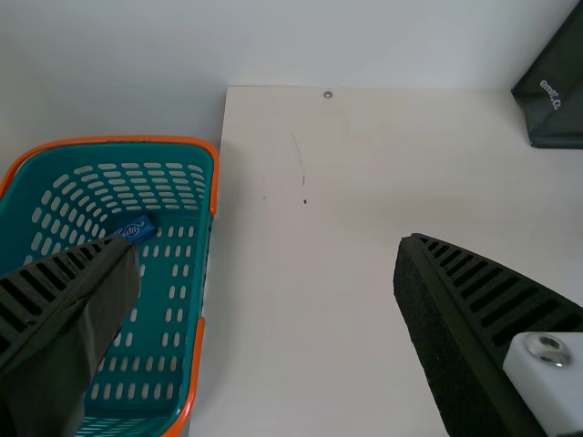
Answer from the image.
Could you work out the distance between point (18, 72) and point (183, 262), in centimetres?
~39.9 cm
the depth at point (104, 76), in centimetres?
~58.3 cm
i need the depth for point (369, 331)
(in centimetres)
~42.4 cm
How far off is point (340, 72) from point (544, 106), in centimetres?
~30.8 cm
Nearer to camera: point (79, 127), or point (544, 106)?
point (544, 106)
How far from the camera would you say point (183, 262) is, in centimetres?
~61.3 cm
Depth estimate for point (340, 72), please. (in centimetres)
~58.0 cm
Estimate, in the real 3D scene, the distance from point (369, 331) to point (79, 127). (in centimetres)
~64.5 cm
